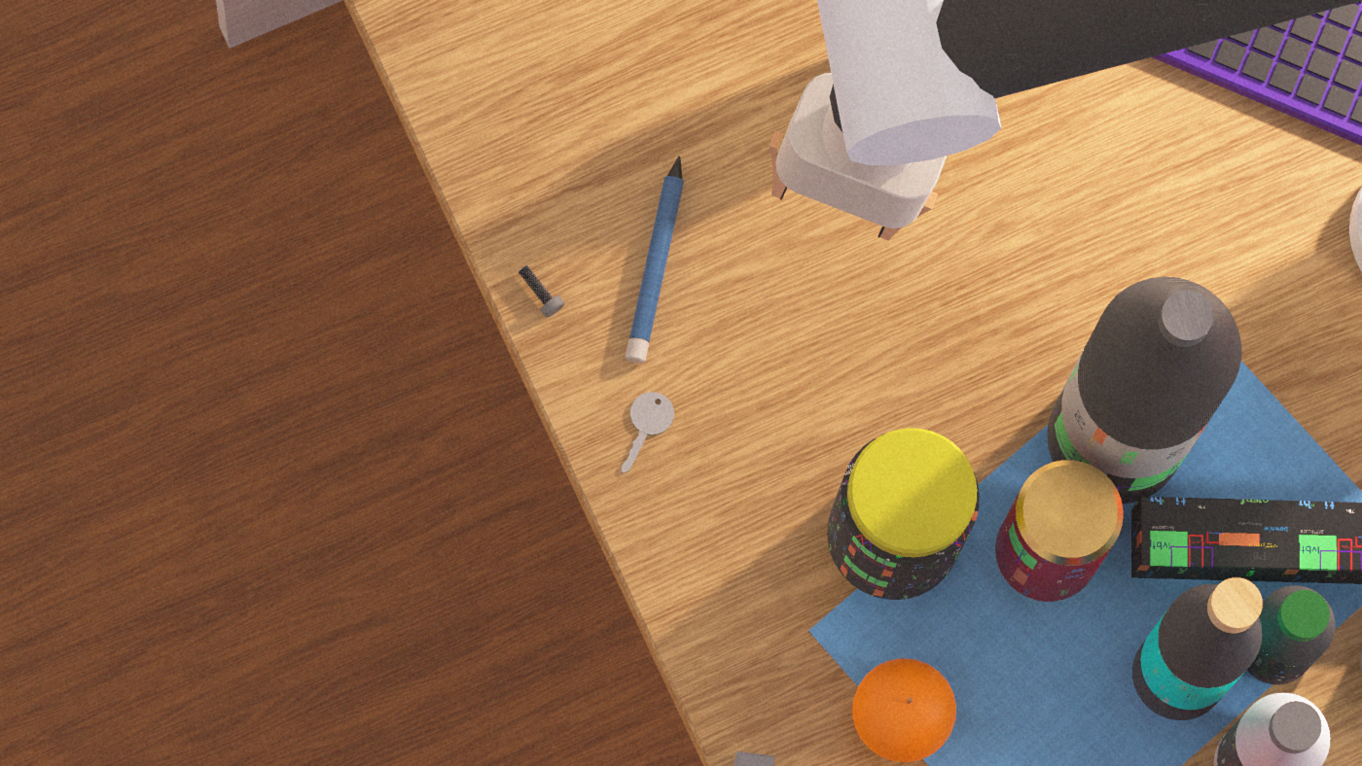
Operator: please estimate depth for the key at x=648, y=421
(A) 3.2 metres
(B) 1.9 metres
(C) 1.1 metres
(D) 0.6 metres
Robot: (A) 3.2 metres
Operator: Which is nearest the camera out of the spot at x=130, y=399 and the can at x=1058, y=531?
(A) the spot at x=130, y=399
(B) the can at x=1058, y=531
Robot: (B) the can at x=1058, y=531
Operator: I need to know if the spot at x=176, y=160 is closer than 8.2 metres to the camera.
(A) No
(B) Yes
Robot: (B) Yes
Operator: Which is closest to the camera between the spot at x=210, y=468 and the spot at x=1184, y=257?
(A) the spot at x=1184, y=257
(B) the spot at x=210, y=468
Robot: (A) the spot at x=1184, y=257
